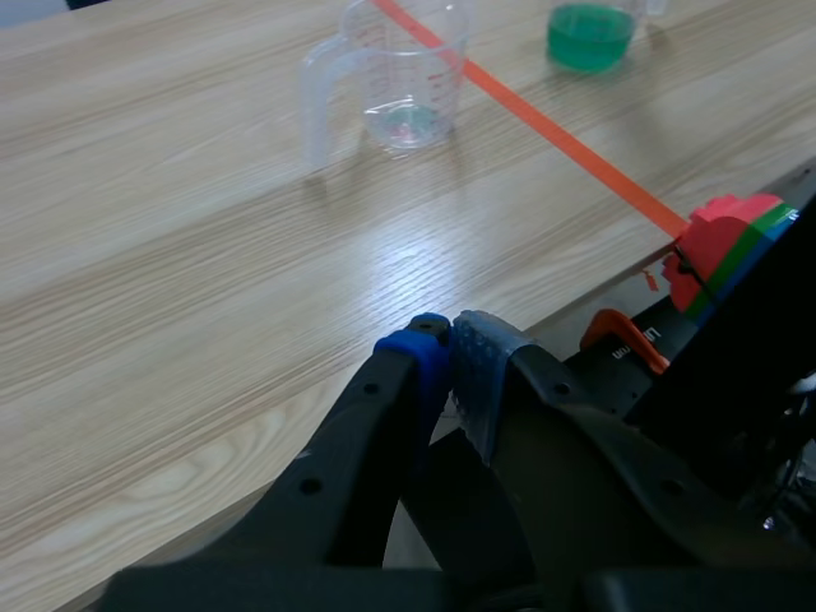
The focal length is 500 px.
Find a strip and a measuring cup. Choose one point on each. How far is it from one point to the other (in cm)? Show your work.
Strip: pixel (633, 194), depth ≈ 36.7 cm
Measuring cup: pixel (409, 79), depth ≈ 34.0 cm
Offset across the image ≈ 17.9 cm
Depth offset = 36.7 − 34.0 = 2.7 cm
Total distance = √(offset across the image² + depth offset²) = √(17.9² + 2.7²) = 18.1 cm
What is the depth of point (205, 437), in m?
0.273
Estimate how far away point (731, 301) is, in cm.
28.2
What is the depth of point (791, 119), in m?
0.410
